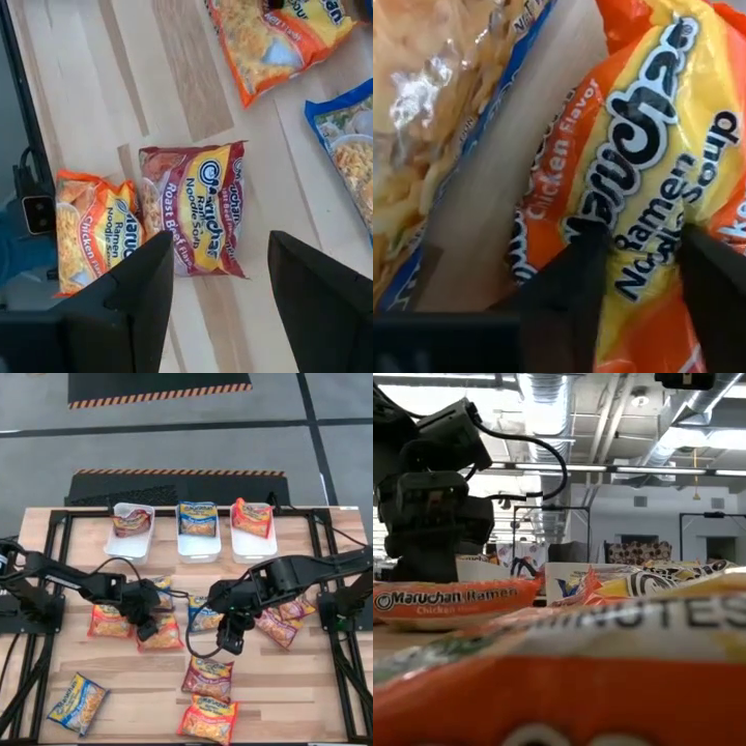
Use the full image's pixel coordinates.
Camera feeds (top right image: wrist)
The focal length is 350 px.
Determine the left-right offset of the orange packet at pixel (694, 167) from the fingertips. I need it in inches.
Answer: right: 0.4in
